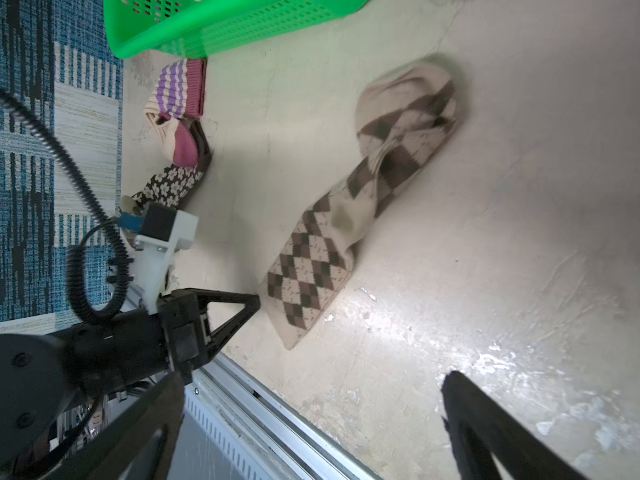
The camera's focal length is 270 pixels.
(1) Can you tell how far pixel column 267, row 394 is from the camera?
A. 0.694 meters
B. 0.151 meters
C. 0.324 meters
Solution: C
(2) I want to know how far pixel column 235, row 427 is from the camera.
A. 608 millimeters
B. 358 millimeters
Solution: B
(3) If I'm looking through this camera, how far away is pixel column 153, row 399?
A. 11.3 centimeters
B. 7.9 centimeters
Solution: B
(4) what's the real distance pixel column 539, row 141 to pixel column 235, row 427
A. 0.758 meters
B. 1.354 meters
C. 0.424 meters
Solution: C
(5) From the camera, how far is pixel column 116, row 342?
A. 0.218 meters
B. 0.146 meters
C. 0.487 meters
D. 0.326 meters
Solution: A
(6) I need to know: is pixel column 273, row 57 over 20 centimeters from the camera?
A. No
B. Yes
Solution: B
